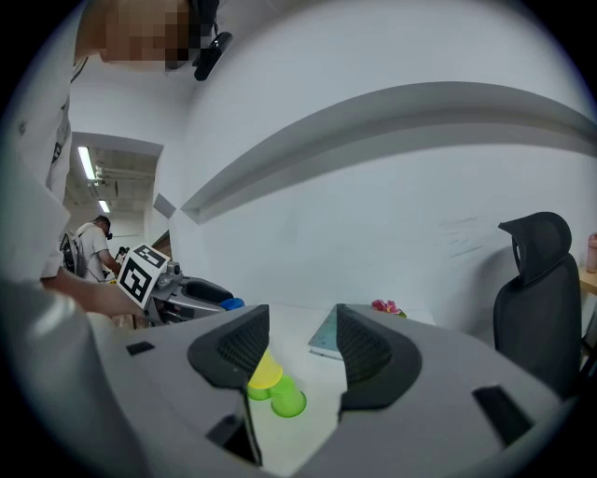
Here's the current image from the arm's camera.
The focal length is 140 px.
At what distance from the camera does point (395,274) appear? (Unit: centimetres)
Maybe 43.9 cm.
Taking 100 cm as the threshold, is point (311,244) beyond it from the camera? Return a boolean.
False
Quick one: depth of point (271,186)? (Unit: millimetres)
About 666 mm.
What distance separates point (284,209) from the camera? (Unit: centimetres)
Looks like 63.8 cm.
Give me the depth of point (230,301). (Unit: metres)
Roughly 0.227 m from the viewpoint.
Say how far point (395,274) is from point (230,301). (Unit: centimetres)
My estimate is 50.6 cm.
